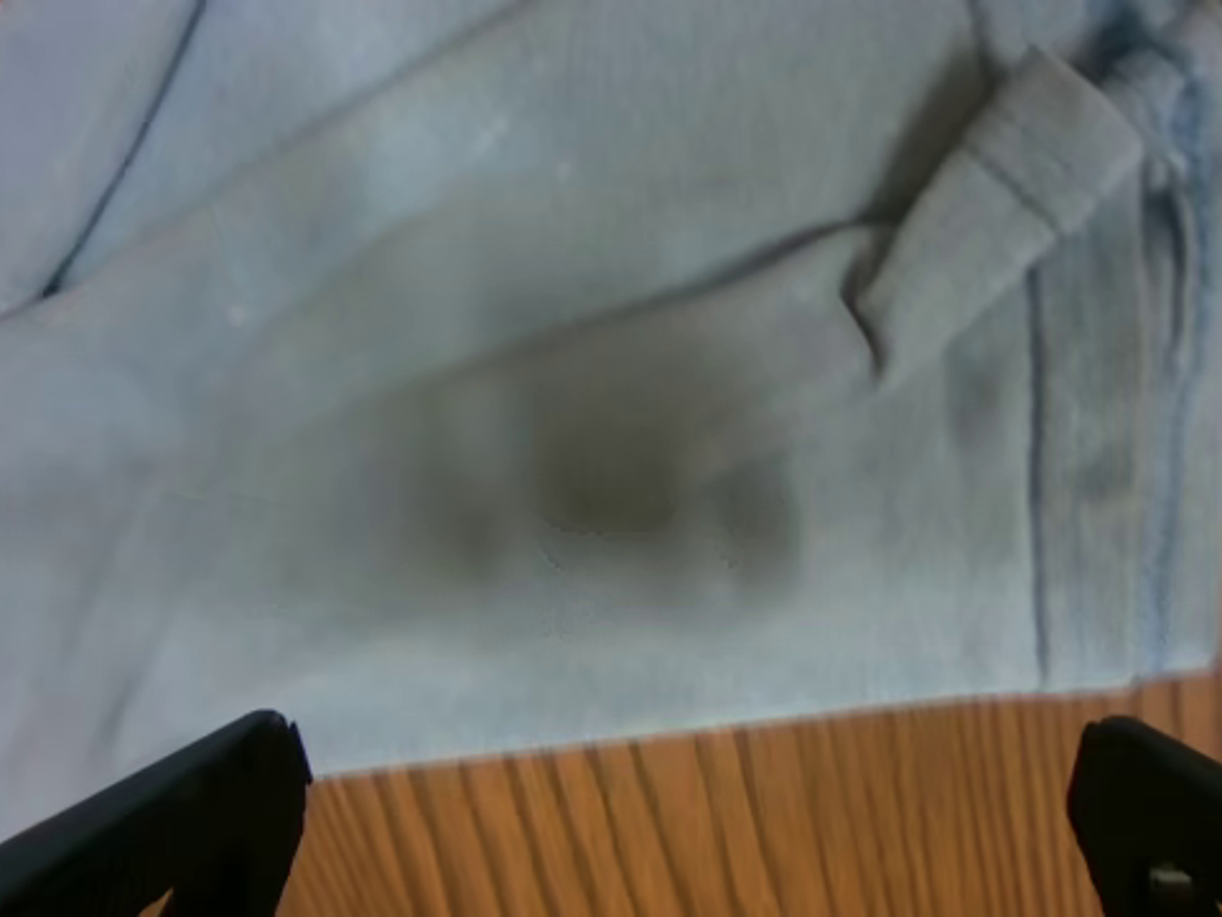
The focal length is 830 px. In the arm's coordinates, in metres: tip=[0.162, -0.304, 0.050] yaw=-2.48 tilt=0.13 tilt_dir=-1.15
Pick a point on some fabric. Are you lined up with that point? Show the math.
Fabric: pixel (663, 396)
Where the gripper would land: (678, 549)
Gap right in the image: about -0.003 m
Gap up in the image: about 0.029 m
Image right, in the arm's axes = (cos(yaw), sin(yaw)) = (cos(-2.48), sin(-2.48)) = (-0.789, -0.614)
Image up, in the arm's axes = (-sin(yaw), cos(yaw)) = (0.614, -0.789)
Move = gap right * image right + gap up * image up = -0.003 * (-0.789, -0.614) + 0.029 * (0.614, -0.789) = (0.020, -0.021) m
New position = tip + move = (0.162, -0.304) + (0.020, -0.021) = (0.182, -0.325) m
Distance to move = sqrt(0.020^2 + (-0.021)^2) = 0.029 m
Lined up (within 0.02 m)? 0.029 >= 0.02, so no
